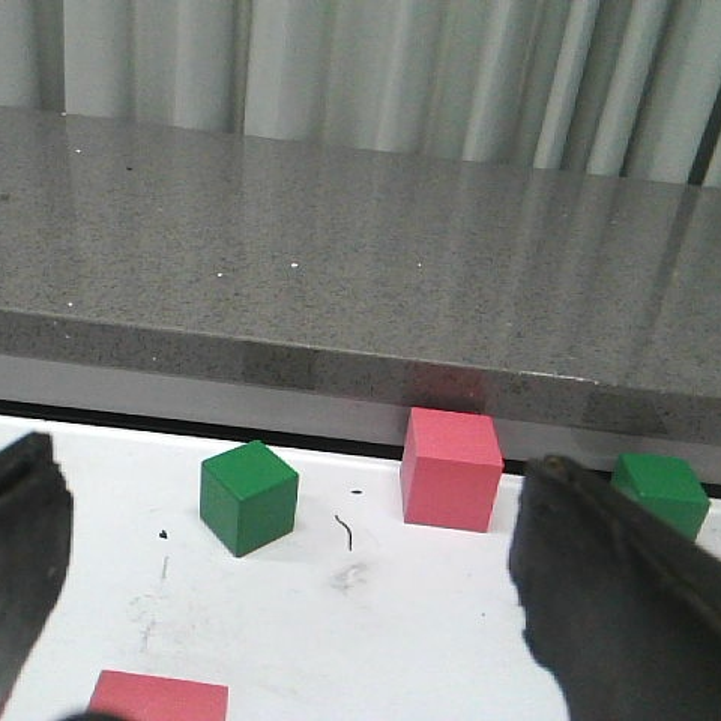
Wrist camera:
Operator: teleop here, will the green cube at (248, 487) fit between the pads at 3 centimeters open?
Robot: No.
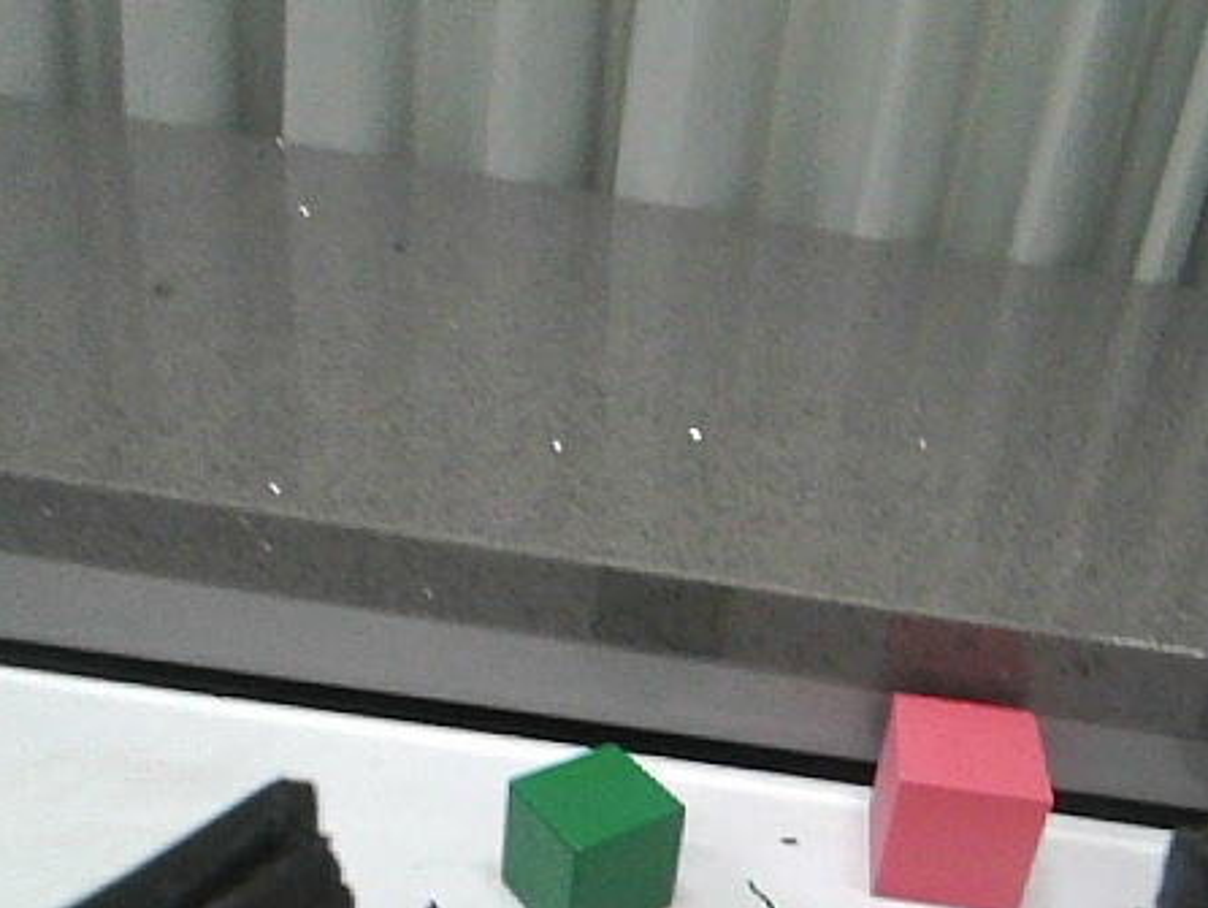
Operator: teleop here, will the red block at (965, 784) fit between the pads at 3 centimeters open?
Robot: No.
